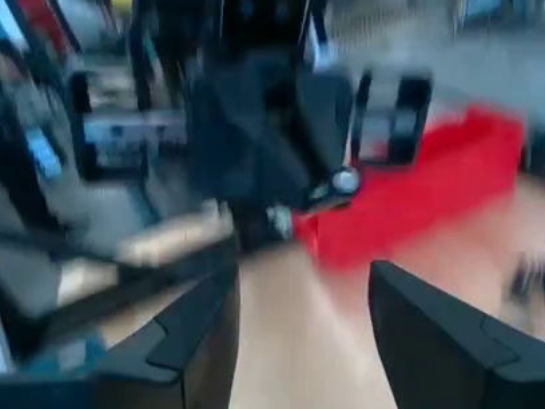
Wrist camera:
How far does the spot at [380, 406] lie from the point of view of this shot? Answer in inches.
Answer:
Roughly 15.5 in.
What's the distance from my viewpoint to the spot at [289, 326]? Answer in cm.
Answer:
Depth: 50.4 cm.
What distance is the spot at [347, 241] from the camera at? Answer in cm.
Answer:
Looks like 55.0 cm.
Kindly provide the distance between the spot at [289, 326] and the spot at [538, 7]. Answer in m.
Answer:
Roughly 4.468 m in a straight line.
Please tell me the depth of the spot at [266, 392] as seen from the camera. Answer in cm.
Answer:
Around 43.8 cm.
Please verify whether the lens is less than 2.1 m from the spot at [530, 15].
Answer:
Nope.
